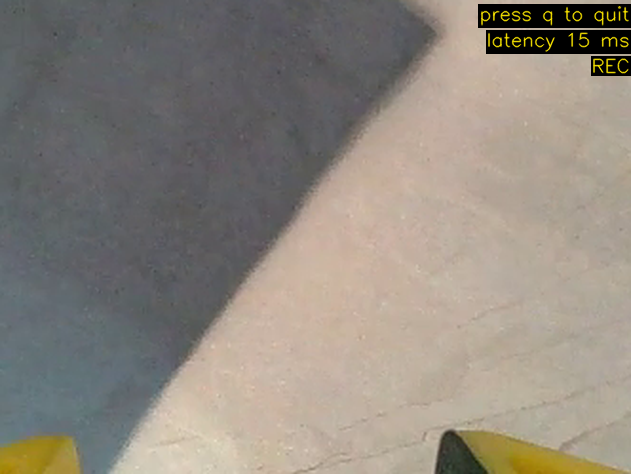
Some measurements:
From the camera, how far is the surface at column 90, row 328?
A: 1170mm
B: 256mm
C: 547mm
B
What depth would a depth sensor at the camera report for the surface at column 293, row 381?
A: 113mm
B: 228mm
B
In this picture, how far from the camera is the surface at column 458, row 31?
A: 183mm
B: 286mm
A
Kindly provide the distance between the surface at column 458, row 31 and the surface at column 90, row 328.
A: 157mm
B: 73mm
A
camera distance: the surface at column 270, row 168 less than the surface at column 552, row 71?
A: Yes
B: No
B
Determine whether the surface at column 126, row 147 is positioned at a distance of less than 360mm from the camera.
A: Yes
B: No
A
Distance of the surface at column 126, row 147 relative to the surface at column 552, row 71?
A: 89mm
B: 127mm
B
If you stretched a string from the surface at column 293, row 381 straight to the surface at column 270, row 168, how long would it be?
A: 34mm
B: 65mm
B
